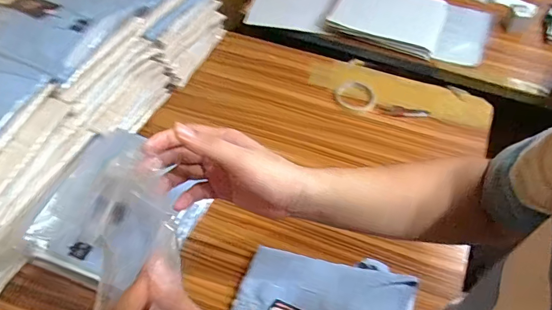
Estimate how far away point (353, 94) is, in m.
0.875
